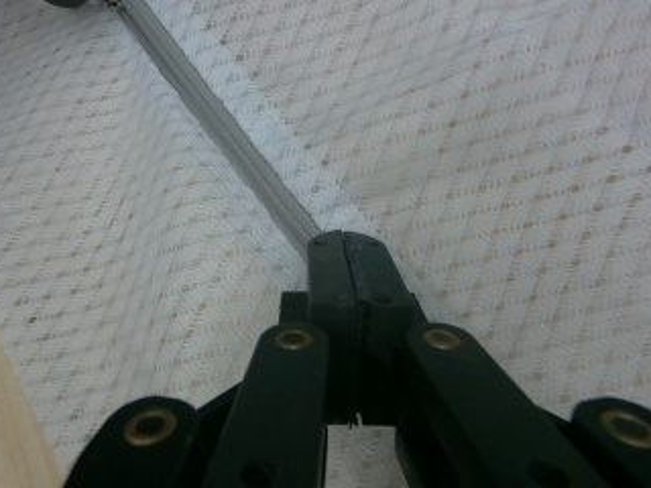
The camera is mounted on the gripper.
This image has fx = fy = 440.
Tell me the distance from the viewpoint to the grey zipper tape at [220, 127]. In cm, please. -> 13.1 cm
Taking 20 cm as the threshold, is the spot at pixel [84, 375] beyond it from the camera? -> no
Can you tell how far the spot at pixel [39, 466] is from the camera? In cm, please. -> 11.2 cm
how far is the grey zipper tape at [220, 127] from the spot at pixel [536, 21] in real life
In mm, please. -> 94 mm
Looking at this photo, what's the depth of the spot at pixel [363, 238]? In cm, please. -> 9.3 cm
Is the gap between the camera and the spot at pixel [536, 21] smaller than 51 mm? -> no
